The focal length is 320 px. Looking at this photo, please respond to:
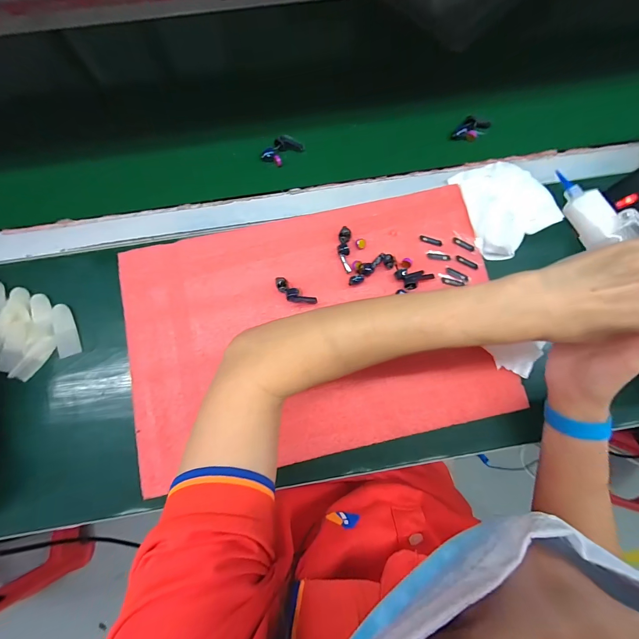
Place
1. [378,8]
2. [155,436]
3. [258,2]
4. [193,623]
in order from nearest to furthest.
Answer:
1. [193,623]
2. [155,436]
3. [258,2]
4. [378,8]

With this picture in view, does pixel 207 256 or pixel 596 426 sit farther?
pixel 207 256

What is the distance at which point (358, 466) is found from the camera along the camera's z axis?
1.083ft

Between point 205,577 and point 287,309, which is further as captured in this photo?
point 287,309

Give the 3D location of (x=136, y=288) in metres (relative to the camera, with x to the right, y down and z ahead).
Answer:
(-0.207, -0.035, 0.356)

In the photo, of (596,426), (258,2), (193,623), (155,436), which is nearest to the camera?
(193,623)

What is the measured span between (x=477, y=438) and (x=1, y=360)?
0.528m

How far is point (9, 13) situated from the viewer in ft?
1.419

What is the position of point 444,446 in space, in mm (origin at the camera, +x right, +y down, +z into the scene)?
(134, 136, 338)

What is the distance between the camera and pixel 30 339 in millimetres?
354

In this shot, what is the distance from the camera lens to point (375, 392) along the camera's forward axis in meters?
0.338

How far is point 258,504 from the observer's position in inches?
7.38

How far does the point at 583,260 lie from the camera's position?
214 mm

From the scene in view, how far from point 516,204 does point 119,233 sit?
18.38 inches

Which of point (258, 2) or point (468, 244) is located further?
point (258, 2)

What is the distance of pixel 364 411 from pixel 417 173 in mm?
301

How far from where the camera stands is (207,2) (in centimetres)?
44.8

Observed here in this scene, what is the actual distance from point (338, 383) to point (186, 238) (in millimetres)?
249

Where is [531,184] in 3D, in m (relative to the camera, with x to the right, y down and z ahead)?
(0.244, -0.155, 0.363)

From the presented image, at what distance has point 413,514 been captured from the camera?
0.941 ft

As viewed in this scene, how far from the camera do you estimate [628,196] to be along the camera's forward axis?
348mm

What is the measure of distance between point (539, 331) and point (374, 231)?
21.0 cm

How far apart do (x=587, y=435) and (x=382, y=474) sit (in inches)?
8.50
